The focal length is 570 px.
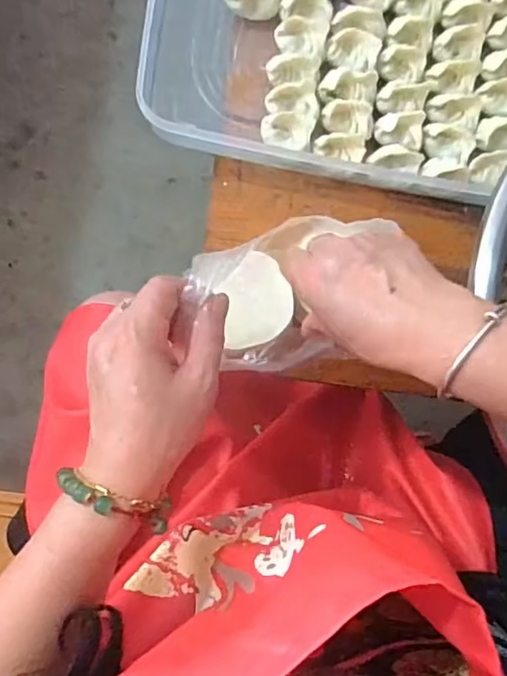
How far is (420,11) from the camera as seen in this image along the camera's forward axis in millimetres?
546

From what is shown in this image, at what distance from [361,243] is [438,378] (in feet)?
0.307

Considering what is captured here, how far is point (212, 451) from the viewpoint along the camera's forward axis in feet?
1.603

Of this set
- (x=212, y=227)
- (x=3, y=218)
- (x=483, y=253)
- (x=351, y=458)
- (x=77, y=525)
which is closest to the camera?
(x=77, y=525)

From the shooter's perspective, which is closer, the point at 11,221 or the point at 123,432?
the point at 123,432

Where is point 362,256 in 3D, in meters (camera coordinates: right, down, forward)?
(0.065, -0.046, 0.343)

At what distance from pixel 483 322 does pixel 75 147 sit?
958mm

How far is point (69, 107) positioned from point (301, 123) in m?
0.730

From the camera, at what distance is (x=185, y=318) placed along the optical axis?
33.9cm

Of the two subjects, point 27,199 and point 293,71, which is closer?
point 293,71

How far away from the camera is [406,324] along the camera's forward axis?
0.323 metres

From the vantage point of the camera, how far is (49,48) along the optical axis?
3.611 feet

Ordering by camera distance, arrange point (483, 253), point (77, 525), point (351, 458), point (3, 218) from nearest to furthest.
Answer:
point (77, 525) < point (483, 253) < point (351, 458) < point (3, 218)

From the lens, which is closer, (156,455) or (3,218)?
(156,455)

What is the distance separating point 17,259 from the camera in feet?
3.401

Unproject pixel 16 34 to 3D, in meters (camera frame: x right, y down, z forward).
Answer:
(-0.408, -0.517, 1.098)

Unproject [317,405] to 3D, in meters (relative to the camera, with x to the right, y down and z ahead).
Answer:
(0.064, 0.069, 0.561)

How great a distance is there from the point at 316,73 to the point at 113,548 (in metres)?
0.428

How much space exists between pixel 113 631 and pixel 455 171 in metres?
0.447

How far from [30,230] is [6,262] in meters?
0.068

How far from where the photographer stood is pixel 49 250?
3.445ft

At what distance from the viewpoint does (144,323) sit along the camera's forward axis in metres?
0.311

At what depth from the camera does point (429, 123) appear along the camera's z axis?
20.80 inches
